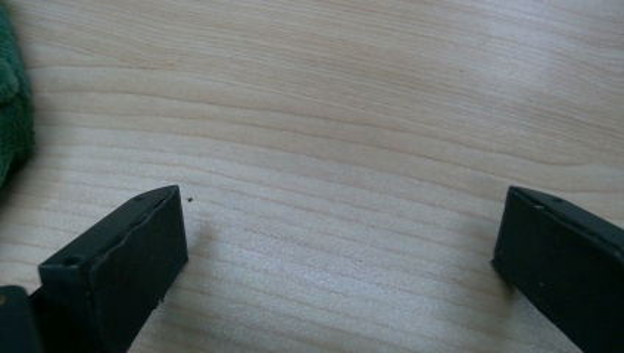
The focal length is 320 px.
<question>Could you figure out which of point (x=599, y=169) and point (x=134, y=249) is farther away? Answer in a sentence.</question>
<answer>Of point (x=599, y=169) and point (x=134, y=249), the more distant from the viewpoint is point (x=599, y=169).</answer>
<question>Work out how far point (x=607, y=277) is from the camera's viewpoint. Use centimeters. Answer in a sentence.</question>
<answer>Point (x=607, y=277) lies at roughly 5.6 centimetres from the camera.</answer>
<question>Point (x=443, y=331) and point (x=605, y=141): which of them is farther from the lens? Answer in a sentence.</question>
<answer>Of point (x=443, y=331) and point (x=605, y=141), the camera is farther from point (x=605, y=141).</answer>
